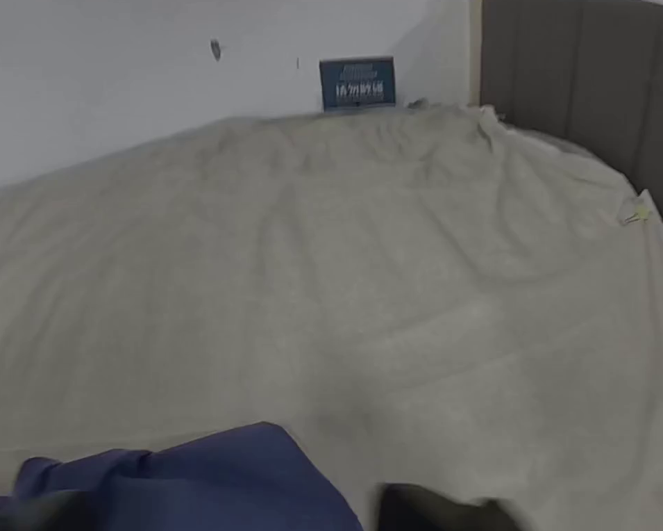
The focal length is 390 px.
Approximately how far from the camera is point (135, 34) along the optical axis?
30.30 inches

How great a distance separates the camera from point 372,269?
0.397m

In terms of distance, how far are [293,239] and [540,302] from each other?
267 mm

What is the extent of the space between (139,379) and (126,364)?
0.024 m

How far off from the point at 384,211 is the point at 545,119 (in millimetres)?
455

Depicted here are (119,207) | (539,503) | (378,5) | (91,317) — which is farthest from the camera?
(378,5)

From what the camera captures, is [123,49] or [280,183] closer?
[280,183]

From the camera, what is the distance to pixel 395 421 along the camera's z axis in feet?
0.873

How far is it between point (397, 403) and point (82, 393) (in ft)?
0.842

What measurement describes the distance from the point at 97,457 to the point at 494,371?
1.013 ft

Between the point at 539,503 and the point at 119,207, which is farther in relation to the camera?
the point at 119,207

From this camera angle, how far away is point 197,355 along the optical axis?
310 mm

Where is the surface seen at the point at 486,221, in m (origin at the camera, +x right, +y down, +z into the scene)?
(0.187, -0.055, 0.458)

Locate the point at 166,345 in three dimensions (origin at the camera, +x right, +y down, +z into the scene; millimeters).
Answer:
(-143, 69, 318)

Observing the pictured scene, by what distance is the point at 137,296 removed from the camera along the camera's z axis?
14.57 inches

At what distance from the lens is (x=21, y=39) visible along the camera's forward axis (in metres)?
0.673

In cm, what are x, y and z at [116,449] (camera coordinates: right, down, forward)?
(-15.2, 13.3, 23.4)

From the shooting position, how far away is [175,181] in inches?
23.33

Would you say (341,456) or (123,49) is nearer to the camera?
(341,456)

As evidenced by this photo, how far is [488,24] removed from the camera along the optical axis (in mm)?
801

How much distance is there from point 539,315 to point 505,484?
167mm

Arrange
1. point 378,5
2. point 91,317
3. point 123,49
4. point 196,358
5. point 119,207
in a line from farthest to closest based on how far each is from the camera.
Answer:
point 378,5, point 123,49, point 119,207, point 91,317, point 196,358

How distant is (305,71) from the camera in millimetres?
929
